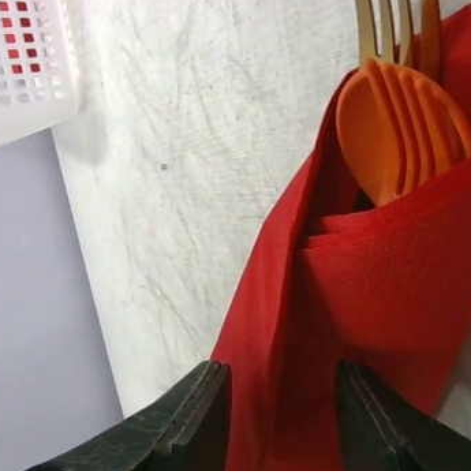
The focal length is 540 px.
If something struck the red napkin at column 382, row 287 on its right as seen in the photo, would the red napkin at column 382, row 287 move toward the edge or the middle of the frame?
The middle
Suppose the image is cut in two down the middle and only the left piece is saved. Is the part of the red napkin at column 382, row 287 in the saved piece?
No
